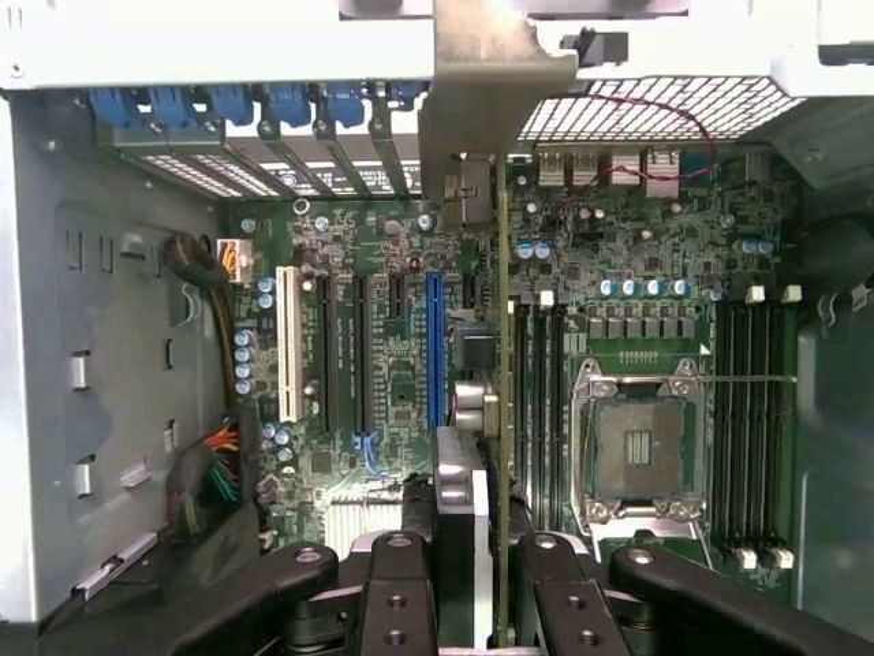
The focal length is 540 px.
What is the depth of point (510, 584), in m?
0.112
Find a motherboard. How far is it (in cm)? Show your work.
Pixel: (650, 304)
Endpoints: (235, 373), (792, 373)
Apparent size = 792 − 235 = 557 px
Actual size ≈ 31.5 cm
Depth = focal length × actual size ÷ apparent size = 540 × 31.5 ÷ 557 = 30.5 cm
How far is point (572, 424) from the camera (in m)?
0.308
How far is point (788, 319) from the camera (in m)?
0.300
